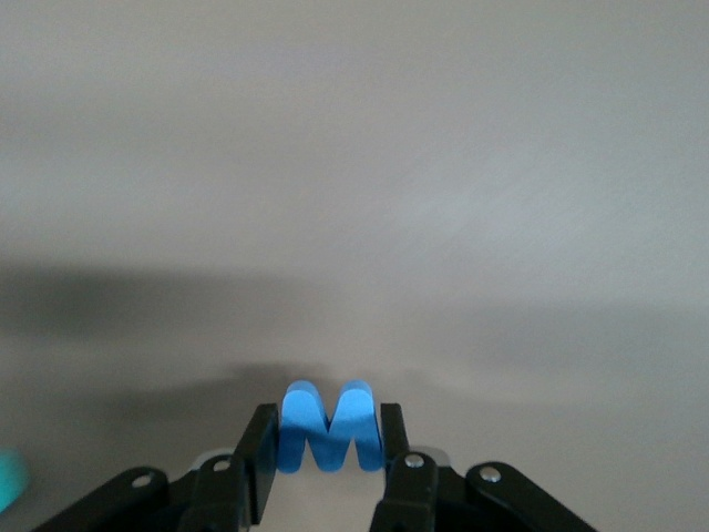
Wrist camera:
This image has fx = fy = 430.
Depth to pixel (104, 173), please.
(1) 196 millimetres
(2) 319 millimetres

(1)

Based on this photo, what's the distance between pixel (61, 360) and pixel (168, 486)?
(1) 22 millimetres
(2) 123 millimetres
(3) 40 millimetres
(4) 70 millimetres

(2)

Please determine whether pixel (316, 236) is closer to the camera than pixel (168, 486).
(1) Yes
(2) No

(2)

How far is pixel (235, 444) to pixel (124, 126)?
(1) 1148 millimetres
(2) 306 millimetres
(3) 158 millimetres
(4) 593 millimetres

(3)

Distance of pixel (61, 360) from the lens?
(1) 120 millimetres
(2) 323 millimetres
(3) 531 millimetres
(4) 197 millimetres

(4)

How far is pixel (124, 126) from me, looking through this camera?
(1) 334 millimetres
(2) 196 millimetres
(3) 570 millimetres

(2)

Say the depth of pixel (235, 444).
(1) 661 millimetres
(2) 447 millimetres
(3) 302 millimetres
(4) 204 millimetres

(4)

